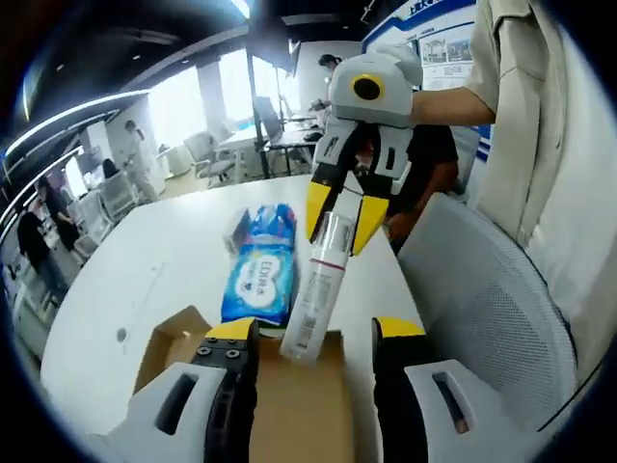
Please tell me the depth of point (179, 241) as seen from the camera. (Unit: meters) 0.504 meters
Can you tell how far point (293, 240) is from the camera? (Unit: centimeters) 44.5 centimeters
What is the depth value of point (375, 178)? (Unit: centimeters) 15.9 centimeters
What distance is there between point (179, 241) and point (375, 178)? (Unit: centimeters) 57.3 centimeters
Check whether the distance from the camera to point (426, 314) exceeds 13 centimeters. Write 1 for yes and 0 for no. 1
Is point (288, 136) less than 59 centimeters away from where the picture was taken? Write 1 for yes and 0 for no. 0
